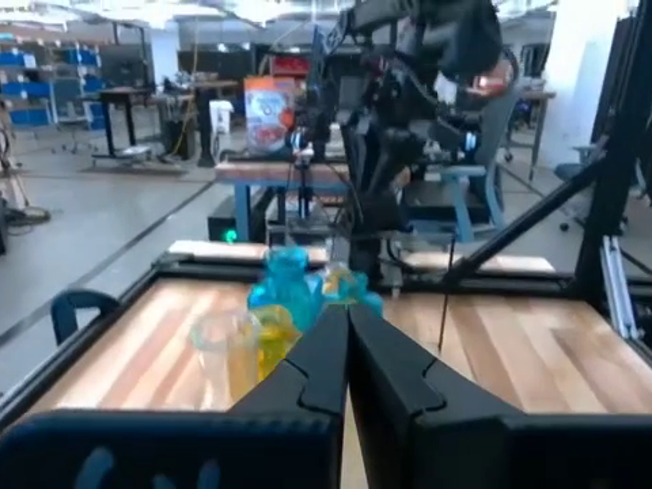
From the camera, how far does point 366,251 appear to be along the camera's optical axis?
0.728 metres

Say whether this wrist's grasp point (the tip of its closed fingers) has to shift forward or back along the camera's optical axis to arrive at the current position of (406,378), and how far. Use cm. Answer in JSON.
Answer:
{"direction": "back", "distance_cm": 4.2}

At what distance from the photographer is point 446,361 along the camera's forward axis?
570 mm

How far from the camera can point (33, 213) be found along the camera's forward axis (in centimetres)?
364.6

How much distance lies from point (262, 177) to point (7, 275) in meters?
2.133

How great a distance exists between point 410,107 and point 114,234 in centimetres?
346.9

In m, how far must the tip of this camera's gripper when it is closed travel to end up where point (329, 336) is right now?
0.027

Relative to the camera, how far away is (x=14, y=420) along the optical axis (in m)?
0.445

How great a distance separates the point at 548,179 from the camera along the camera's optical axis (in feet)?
15.569

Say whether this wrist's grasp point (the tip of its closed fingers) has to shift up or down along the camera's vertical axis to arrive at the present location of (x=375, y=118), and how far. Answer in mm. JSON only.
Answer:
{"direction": "up", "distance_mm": 174}

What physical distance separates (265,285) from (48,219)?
4.096 meters

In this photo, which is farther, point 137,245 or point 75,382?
point 137,245

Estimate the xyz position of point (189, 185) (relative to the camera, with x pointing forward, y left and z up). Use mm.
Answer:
(4938, 1549, 668)

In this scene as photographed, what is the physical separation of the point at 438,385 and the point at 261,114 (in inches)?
74.44

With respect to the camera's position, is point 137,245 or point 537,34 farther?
point 537,34

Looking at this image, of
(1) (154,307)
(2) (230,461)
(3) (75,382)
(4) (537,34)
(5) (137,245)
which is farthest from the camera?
(4) (537,34)

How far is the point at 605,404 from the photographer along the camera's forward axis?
50.0cm

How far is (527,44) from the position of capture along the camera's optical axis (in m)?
5.046

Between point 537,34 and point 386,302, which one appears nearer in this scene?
point 386,302

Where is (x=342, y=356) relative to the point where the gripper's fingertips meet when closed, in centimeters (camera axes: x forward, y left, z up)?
(-3.5, 0.3, 0.1)

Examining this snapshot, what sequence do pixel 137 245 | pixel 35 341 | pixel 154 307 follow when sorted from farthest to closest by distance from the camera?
pixel 137 245 > pixel 35 341 > pixel 154 307

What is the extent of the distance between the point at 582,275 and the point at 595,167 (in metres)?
0.172

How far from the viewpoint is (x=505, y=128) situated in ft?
6.407

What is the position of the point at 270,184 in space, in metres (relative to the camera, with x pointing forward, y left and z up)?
(1.782, 0.224, 0.244)

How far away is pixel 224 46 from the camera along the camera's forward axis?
16.792ft

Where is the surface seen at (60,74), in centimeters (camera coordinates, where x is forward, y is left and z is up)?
(533.2, 330.7, 212.3)

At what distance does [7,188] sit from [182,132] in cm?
229.0
